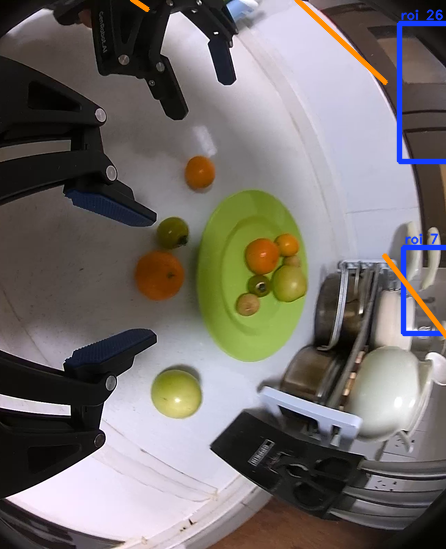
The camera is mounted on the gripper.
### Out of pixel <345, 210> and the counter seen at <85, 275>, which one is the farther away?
pixel <345, 210>

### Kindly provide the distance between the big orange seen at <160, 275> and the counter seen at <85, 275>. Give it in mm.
63 mm

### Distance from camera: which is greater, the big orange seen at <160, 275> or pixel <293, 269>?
pixel <293, 269>

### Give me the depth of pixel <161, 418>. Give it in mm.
190 mm

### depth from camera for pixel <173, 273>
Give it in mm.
161 mm

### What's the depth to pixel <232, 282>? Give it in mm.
240 mm

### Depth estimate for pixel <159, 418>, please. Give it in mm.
188 mm

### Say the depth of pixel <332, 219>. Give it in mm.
442 mm

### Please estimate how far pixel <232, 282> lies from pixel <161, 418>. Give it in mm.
176 mm

